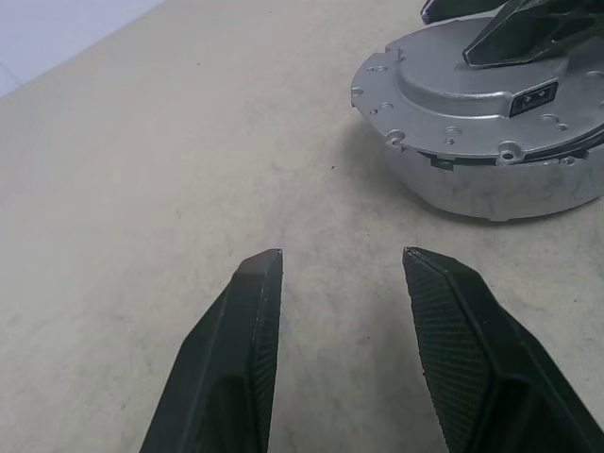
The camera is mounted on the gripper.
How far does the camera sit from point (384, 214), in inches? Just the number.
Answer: 6
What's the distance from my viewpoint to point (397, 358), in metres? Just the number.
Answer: 0.11
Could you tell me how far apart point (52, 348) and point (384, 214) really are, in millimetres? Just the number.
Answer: 142
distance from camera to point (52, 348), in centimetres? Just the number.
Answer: 15
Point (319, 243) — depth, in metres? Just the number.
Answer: 0.14
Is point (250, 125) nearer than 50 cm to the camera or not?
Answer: Yep
